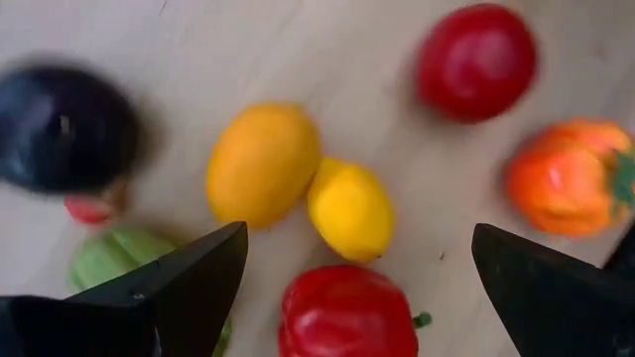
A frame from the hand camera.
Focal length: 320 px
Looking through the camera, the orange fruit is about 156 millimeters away.
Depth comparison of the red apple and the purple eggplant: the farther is the red apple.
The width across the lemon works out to 57 millimeters.
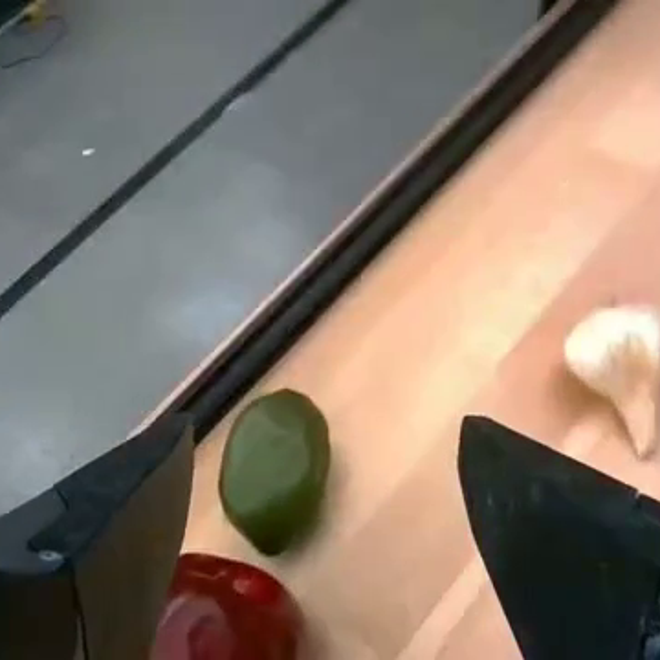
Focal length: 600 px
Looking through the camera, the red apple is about 223 millimeters away.
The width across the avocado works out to 47 millimeters.
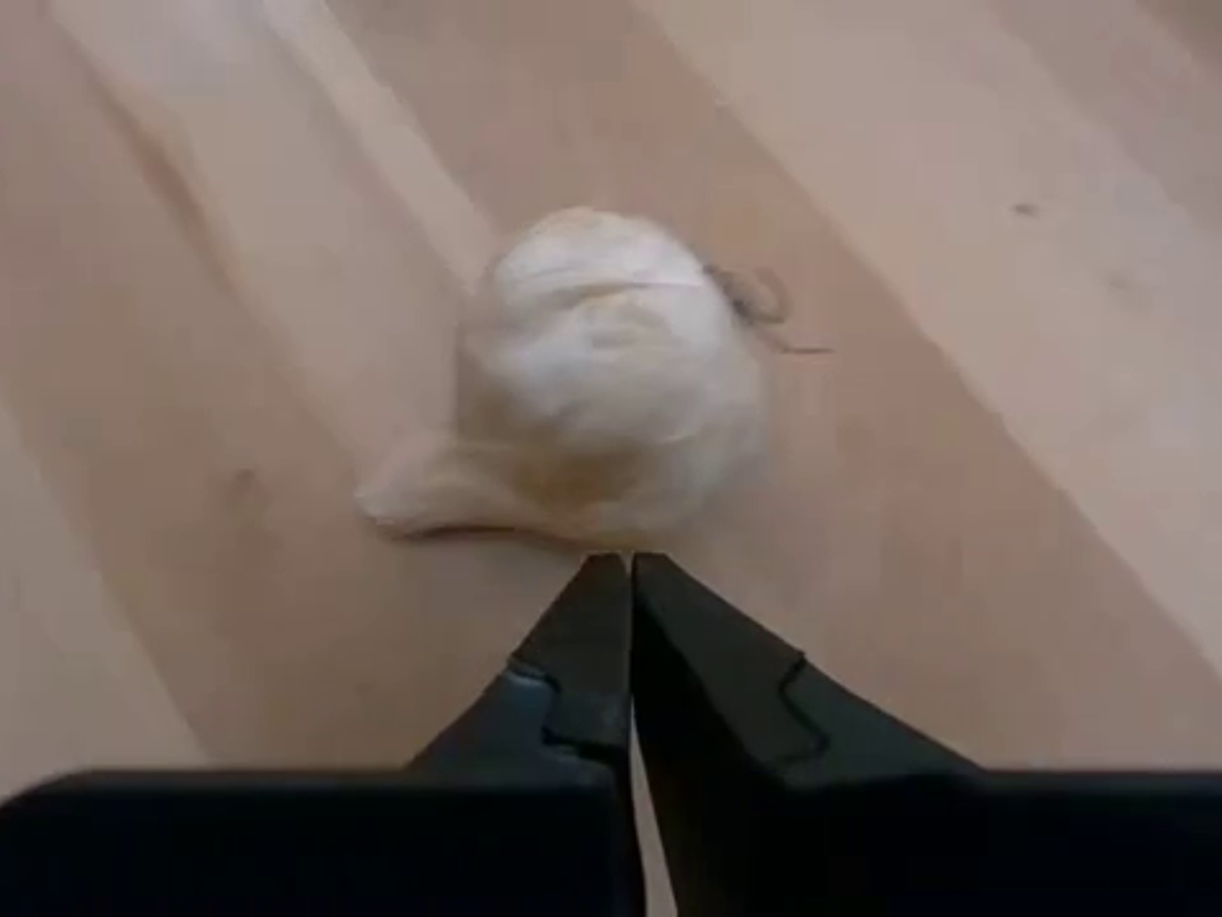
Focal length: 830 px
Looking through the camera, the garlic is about 110 millimeters away.
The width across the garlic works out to 42 millimeters.
